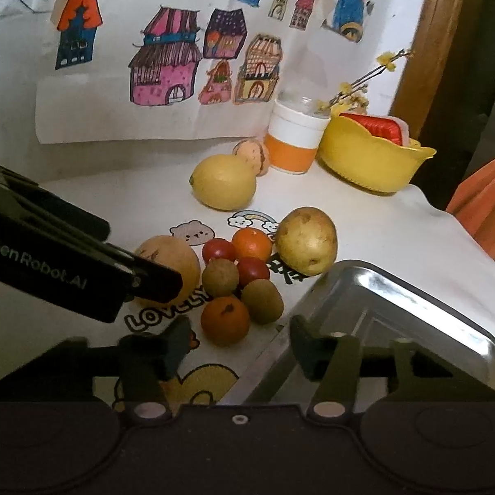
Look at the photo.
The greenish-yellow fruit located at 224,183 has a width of 6 centimeters.
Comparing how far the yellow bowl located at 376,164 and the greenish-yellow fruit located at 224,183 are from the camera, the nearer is the greenish-yellow fruit.
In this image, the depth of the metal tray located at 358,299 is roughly 24 centimeters.
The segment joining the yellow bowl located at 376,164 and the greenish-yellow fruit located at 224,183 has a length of 25 centimeters.
